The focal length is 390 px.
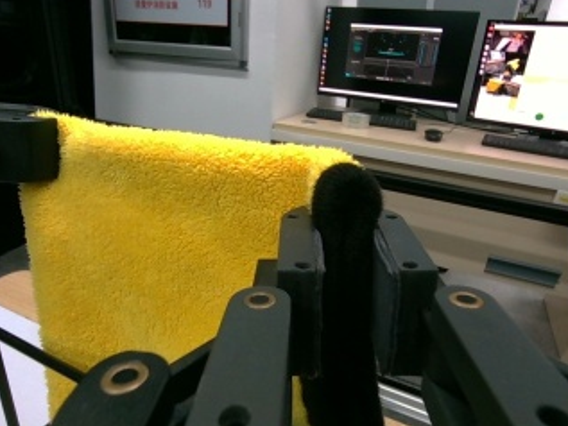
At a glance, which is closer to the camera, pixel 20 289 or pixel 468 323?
pixel 468 323

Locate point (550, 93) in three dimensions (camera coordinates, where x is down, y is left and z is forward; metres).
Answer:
(-0.414, -0.926, 1.293)

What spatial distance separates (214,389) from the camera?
4.8 cm

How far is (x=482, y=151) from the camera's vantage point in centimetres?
122.5

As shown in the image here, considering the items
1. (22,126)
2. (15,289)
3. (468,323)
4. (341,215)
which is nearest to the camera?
(468,323)

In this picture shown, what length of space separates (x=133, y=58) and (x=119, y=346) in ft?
5.474

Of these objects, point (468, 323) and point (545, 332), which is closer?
point (468, 323)

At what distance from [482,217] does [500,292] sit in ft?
2.485

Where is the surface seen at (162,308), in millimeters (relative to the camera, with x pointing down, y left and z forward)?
(39, 49, 160)

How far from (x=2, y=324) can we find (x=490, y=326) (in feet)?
2.176

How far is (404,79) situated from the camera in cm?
157.5

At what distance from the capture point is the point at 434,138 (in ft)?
4.243

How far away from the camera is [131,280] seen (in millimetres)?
160

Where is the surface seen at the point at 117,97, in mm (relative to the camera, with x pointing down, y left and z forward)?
(-495, 710, 1699)

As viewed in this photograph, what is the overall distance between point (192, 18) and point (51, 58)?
495 mm

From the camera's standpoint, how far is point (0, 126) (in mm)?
136

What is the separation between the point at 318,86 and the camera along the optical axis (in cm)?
175.0

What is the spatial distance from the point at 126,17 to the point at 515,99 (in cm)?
150.3

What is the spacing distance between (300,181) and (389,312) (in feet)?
0.183

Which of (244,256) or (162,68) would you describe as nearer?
(244,256)

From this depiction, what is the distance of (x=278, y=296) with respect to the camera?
0.070m

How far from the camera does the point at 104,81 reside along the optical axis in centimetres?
168.5

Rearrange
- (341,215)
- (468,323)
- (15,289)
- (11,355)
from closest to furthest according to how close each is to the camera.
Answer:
(468,323)
(341,215)
(11,355)
(15,289)
